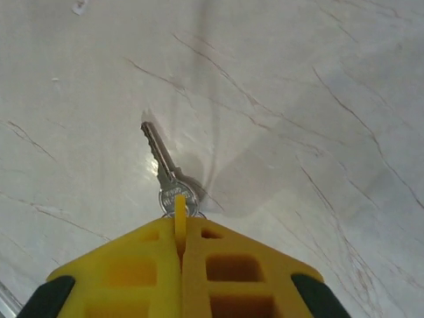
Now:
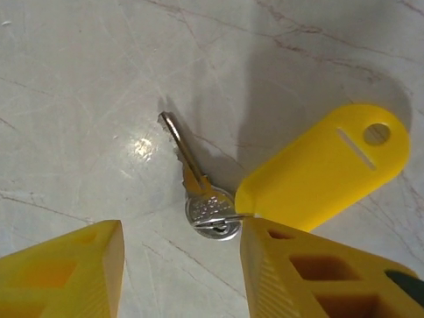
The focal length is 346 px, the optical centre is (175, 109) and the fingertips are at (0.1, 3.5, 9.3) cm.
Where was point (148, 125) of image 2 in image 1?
[154, 168]
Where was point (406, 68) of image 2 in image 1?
[342, 150]
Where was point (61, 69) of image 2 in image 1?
[93, 119]
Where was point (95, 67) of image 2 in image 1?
[118, 121]
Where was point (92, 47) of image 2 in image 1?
[118, 106]
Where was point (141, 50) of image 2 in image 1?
[154, 113]
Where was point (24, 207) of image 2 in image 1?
[55, 220]
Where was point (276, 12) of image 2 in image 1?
[252, 99]
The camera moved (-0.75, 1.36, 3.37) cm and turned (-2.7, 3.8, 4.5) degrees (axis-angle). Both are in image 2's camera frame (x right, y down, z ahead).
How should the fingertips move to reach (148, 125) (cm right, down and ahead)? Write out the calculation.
In image 1: (154, 168)
Lens distortion: small
Without the rotation = (154, 168) rotated by (2.7, -3.8, -4.5) degrees = (135, 154)
Parallax in y = 154 - 125 = 29 px
Pixels from centre = 154 - 109 = 45 px
Depth = (focal length · move down - pixels from centre · move ahead) / parallax = (346 · 1.36 - 45 · 3.37) / 29 = (470.56 - 151.65) / 29 = 318.91 / 29 = 11.0 cm
Right of the camera = (x - centre x) · depth / focal length = (148 - 175) · 11.0 / 346 = -0.9 cm
Down from the camera = (y - centre y) · depth / focal length = (125 - 109) · 11.0 / 346 = 0.5 cm
From the fingertips = (right, down, depth) - fingertips = (-0.9, 0.5, 11.0) - (0.1, 3.5, 9.3) = (-1.0, -3.0, 1.7) cm
Would the fingertips close on that exact spot? no
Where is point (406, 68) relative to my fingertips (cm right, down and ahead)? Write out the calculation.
In image 1: (342, 150)
Lens distortion: small
Without the rotation = (342, 150) rotated by (2.7, -3.8, -4.5) degrees = (316, 121)
Parallax in x = 316 - 406 = -90 px
Pixels from centre = 316 - 175 = 141 px
Depth = (focal length · move right - pixels from centre · move ahead) / parallax = (346 · (-0.75) - 141 · 3.37) / (-90) = (-259.5 - 475.17) / (-90) = -734.67 / (-90) = 8.2 cm
Right of the camera = (x - centre x) · depth / focal length = (406 - 175) · 8.2 / 346 = 5.5 cm
Down from the camera = (y - centre y) · depth / focal length = (68 - 109) · 8.2 / 346 = -1.0 cm
From the fingertips = (right, down, depth) - fingertips = (5.5, -1.0, 8.2) - (0.1, 3.5, 9.3) = (5.4, -4.5, -1.1) cm
Would the fingertips close on that exact spot? no
